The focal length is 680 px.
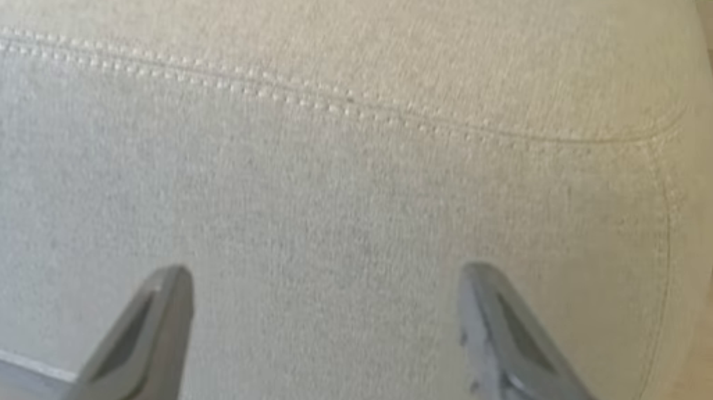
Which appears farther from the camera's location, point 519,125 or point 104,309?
point 104,309

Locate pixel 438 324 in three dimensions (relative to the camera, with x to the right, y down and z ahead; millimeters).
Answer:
(37, 57, 311)

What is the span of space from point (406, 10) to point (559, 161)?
0.103 meters

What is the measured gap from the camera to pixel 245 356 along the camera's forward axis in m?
0.364

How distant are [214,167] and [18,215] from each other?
0.426ft

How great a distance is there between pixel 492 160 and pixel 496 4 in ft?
0.292

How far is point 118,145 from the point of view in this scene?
1.066 feet

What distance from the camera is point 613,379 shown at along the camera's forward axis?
323 millimetres

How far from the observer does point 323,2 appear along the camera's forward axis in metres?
0.327

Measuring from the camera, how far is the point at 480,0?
33.2 centimetres

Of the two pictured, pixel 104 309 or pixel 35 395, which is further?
pixel 35 395

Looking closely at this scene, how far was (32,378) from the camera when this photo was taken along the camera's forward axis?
18.79 inches

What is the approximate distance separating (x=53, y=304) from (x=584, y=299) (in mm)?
295

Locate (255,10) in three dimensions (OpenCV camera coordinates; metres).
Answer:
(-0.049, -0.091, 0.325)

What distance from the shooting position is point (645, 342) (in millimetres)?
317

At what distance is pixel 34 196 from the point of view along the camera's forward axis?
35.4 cm

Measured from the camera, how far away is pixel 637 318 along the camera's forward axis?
12.07 inches

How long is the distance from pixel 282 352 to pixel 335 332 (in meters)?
0.037

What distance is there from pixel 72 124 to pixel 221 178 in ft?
0.269

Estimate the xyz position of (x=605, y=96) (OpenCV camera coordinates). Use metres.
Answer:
(0.108, -0.045, 0.299)

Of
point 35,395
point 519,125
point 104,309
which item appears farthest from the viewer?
point 35,395

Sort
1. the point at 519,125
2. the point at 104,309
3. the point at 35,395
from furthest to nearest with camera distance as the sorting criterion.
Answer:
1. the point at 35,395
2. the point at 104,309
3. the point at 519,125
